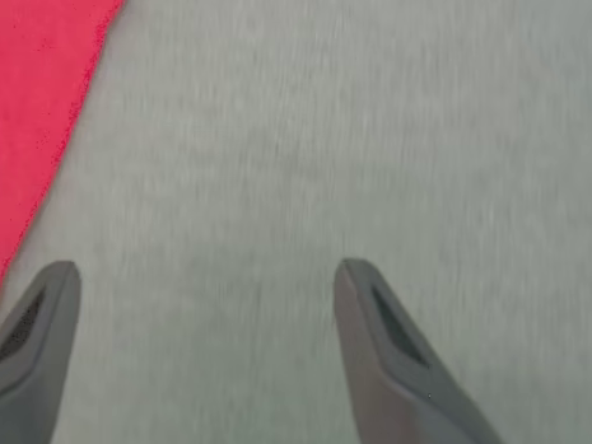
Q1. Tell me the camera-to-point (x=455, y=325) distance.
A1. 22.2 cm

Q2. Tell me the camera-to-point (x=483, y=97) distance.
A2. 25.9 cm

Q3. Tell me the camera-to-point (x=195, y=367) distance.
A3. 20.5 cm

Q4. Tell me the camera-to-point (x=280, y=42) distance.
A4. 25.8 cm

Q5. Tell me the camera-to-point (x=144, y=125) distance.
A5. 23.4 cm

